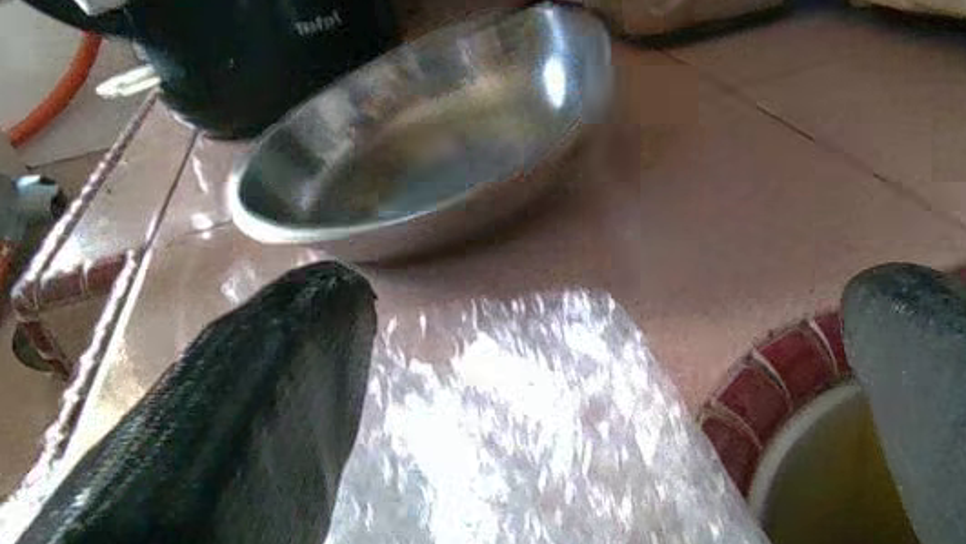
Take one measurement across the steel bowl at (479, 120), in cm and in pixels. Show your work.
Physical size ≈ 15.8 cm
Endpoints: (250, 235), (609, 56)
Size in pixels = sqrt((609 - 250)^2 + (235 - 56)^2) = 401 px
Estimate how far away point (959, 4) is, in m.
0.329
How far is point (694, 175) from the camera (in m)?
0.298
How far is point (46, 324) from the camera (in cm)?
32.4
